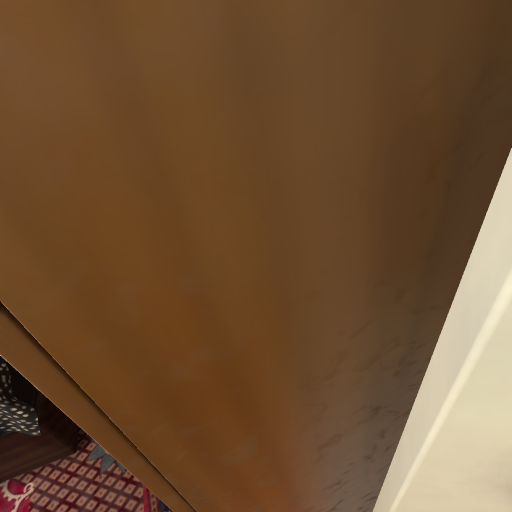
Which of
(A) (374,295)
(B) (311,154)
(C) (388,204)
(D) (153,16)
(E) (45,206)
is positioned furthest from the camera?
(A) (374,295)

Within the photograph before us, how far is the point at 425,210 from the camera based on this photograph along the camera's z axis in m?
0.202

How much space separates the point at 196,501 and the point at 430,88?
40.2cm

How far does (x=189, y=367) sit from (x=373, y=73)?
0.181 m

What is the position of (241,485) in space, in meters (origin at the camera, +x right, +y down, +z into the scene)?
(-0.015, 0.240, 0.373)

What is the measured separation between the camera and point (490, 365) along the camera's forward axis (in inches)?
4.93

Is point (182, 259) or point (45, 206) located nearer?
point (45, 206)

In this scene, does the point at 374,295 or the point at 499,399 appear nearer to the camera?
the point at 499,399

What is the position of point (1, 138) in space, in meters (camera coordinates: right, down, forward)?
(-0.079, -0.037, 0.111)

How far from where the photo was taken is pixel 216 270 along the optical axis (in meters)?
0.176

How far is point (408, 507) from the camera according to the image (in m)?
0.252

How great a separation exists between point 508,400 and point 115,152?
0.173 meters

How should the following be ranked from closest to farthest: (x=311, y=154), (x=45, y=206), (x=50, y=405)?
(x=45, y=206), (x=311, y=154), (x=50, y=405)

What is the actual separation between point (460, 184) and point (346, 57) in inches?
4.28

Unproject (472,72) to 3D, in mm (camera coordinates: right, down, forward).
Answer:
(94, -80, 155)

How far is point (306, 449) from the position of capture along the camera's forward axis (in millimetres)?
373

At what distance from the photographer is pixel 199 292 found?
0.594 feet

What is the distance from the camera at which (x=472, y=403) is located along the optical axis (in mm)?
144

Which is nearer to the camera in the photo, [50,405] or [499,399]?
[499,399]

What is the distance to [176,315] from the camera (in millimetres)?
186

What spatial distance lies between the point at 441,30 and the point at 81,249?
16.6cm

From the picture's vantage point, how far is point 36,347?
170 millimetres

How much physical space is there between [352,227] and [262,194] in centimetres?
6.0
